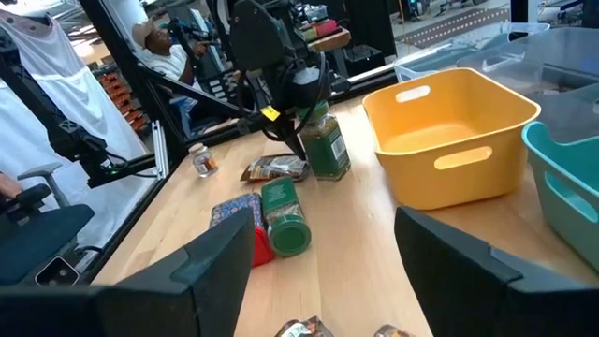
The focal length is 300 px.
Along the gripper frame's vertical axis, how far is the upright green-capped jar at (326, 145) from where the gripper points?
Move the gripper 2.2 in down.

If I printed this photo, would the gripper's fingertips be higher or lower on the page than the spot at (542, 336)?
In the photo, the gripper's fingertips appear higher than the spot at (542, 336).

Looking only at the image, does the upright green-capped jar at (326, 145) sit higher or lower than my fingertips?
In the image, the upright green-capped jar at (326, 145) appears higher than the fingertips.

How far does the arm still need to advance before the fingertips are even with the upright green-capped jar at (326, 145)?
11.4 in along the approach axis.

